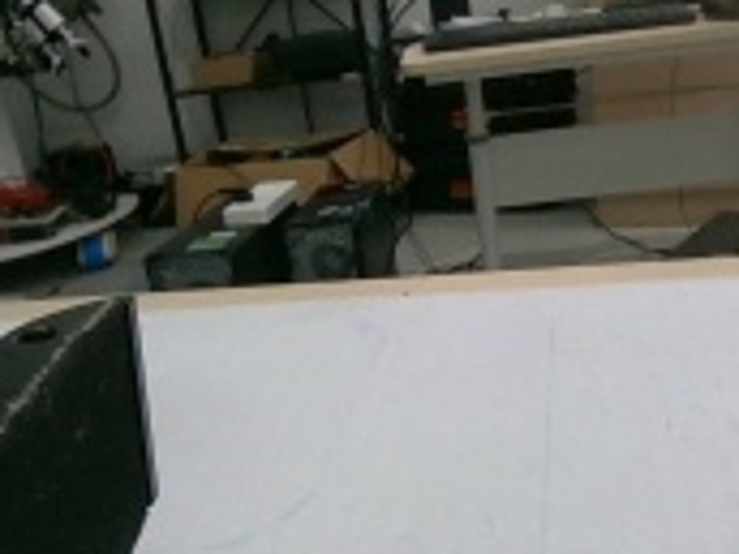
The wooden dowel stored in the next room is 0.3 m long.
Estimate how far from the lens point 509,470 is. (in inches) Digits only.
12.0
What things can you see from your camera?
I can see a pale work surface, part of a dark gripper, cardboard boxes, black box-shaped equipment, shelving, cables and another table.
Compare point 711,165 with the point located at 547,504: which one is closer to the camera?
point located at 547,504
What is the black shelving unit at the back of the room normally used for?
It is normally used for storing things off the floor.
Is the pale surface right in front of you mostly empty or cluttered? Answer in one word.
Empty
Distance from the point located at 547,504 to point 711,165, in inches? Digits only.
69.9
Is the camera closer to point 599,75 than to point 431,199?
yes
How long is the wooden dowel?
The wooden dowel is 0.3 m long.
